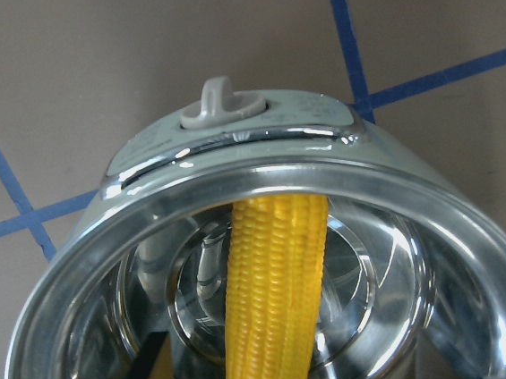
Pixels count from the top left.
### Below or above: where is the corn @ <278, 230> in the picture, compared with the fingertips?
Above.

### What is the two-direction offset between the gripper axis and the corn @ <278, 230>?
Left by 0.003 m, up by 0.035 m.

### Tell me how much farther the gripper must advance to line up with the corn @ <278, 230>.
0.042 m.

